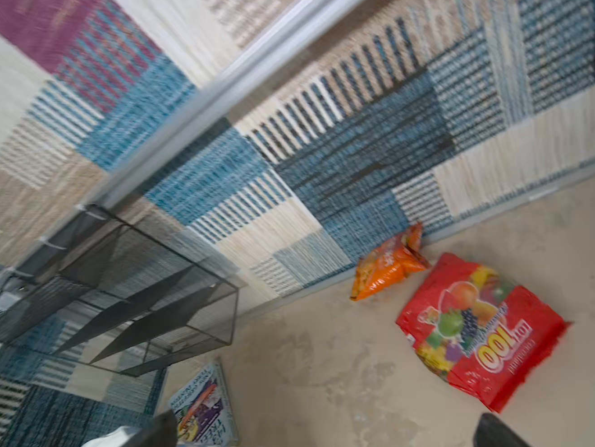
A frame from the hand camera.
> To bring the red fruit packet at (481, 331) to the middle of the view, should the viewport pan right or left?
right
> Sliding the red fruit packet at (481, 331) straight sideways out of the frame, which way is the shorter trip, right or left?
right
